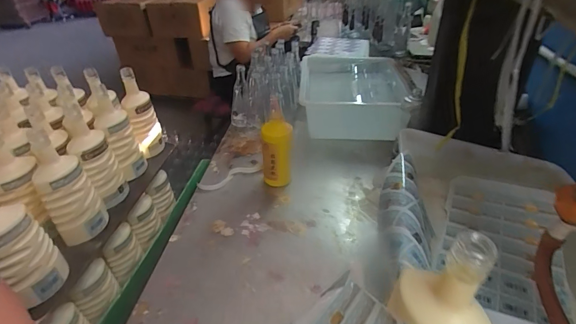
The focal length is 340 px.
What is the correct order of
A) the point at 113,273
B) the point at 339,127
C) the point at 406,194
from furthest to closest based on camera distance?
1. the point at 339,127
2. the point at 113,273
3. the point at 406,194

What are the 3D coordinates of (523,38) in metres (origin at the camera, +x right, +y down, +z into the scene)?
(0.272, -0.143, 0.386)

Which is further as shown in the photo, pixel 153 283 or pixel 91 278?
pixel 91 278

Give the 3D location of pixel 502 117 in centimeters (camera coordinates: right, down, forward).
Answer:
(28.2, -5.8, 43.9)

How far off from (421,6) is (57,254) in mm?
1740

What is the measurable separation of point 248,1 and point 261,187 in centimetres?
82.2

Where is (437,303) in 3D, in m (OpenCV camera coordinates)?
(0.132, 0.125, 0.296)

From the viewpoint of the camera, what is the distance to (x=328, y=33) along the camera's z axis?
5.046ft

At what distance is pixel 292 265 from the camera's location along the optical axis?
0.692m

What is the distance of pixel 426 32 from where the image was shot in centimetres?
153.5

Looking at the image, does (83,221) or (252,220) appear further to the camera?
(252,220)

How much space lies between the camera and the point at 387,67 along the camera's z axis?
1.365 m

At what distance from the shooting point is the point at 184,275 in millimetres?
673

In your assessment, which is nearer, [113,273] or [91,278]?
[91,278]

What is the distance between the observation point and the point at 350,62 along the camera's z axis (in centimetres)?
134.0

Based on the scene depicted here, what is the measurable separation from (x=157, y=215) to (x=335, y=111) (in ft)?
2.112

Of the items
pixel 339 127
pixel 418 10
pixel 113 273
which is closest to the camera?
pixel 113 273

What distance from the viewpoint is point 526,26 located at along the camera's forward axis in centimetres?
38.0

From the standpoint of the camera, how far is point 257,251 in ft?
2.363

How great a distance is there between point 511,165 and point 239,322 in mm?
686

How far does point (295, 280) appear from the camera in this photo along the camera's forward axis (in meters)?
0.668

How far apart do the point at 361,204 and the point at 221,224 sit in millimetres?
355

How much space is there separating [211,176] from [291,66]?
47.9 cm
